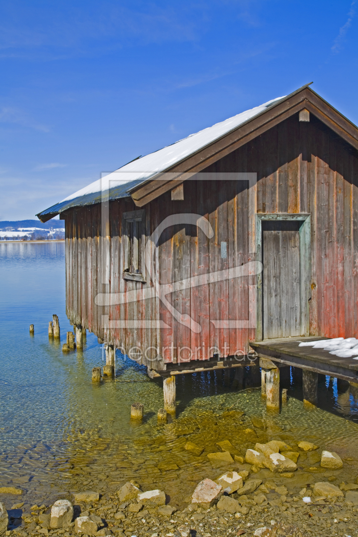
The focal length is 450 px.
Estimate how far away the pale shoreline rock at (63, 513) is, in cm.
529.3
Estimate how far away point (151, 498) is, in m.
5.734
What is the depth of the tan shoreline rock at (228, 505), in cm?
552.0
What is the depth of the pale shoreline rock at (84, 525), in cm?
515.2
